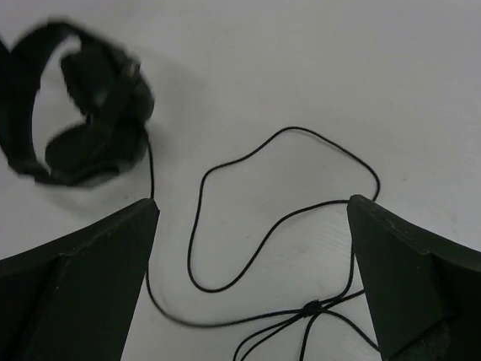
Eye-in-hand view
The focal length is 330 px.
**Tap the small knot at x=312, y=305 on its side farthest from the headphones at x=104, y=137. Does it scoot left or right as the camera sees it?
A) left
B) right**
A) left

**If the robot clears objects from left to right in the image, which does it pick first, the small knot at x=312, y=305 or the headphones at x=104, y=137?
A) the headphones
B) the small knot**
A) the headphones

